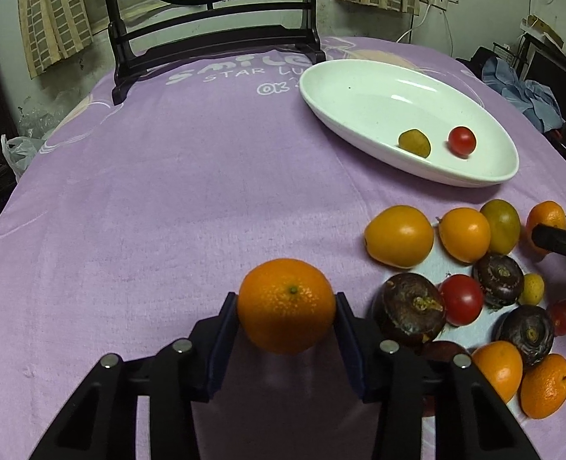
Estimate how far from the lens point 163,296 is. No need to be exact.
Around 13 centimetres
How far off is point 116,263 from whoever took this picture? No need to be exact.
Around 14 centimetres
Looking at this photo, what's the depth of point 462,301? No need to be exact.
Around 11 centimetres
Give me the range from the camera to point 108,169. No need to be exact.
Around 20 centimetres
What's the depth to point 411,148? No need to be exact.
Around 18 centimetres
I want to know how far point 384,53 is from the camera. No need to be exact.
Around 38 centimetres
